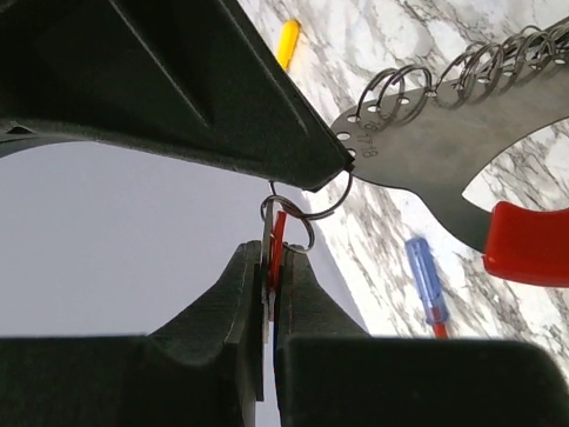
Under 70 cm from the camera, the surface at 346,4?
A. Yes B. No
A.

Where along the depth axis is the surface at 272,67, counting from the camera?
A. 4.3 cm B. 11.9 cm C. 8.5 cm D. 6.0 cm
B.

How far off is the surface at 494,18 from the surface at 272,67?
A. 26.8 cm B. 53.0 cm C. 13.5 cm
A.

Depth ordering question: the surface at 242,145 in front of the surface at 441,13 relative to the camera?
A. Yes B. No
A.

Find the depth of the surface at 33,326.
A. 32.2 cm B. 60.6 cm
B.

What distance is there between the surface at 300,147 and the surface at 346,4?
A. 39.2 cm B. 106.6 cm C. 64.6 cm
A.

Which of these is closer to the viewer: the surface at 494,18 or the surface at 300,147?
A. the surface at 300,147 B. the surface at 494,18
A.

